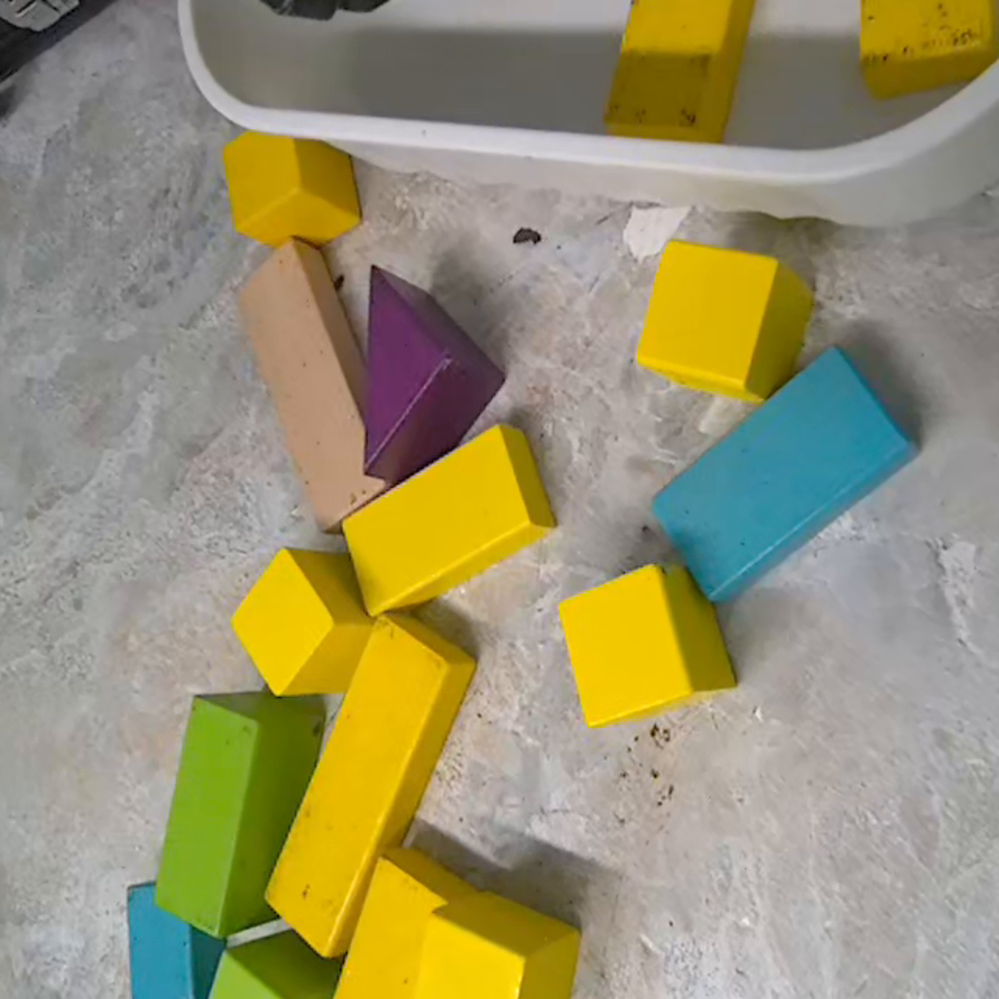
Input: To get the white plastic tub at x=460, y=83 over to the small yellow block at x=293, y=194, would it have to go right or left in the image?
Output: left
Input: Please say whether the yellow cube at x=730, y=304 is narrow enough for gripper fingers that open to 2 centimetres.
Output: no
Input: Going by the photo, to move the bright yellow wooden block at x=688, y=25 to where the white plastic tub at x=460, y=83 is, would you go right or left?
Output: left
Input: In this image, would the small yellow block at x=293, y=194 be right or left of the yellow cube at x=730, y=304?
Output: left
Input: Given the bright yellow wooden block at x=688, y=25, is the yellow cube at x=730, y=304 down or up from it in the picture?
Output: down
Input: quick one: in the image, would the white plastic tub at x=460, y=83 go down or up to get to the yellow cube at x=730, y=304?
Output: down
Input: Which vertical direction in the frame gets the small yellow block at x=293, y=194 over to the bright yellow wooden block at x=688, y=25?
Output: up
